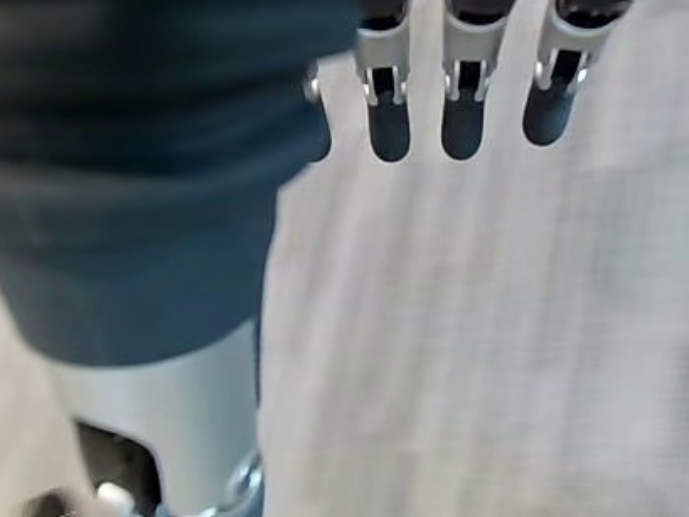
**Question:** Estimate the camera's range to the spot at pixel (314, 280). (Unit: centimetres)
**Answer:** 108.5 centimetres.

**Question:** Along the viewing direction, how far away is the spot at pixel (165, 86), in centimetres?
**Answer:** 5.3 centimetres.

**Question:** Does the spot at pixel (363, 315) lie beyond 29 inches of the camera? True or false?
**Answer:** True.

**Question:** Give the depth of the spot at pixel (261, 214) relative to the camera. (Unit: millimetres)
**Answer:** 66 millimetres.

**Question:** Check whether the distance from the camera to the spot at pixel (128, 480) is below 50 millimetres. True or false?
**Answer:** False.

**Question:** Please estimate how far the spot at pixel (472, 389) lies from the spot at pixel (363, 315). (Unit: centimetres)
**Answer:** 26.4 centimetres.

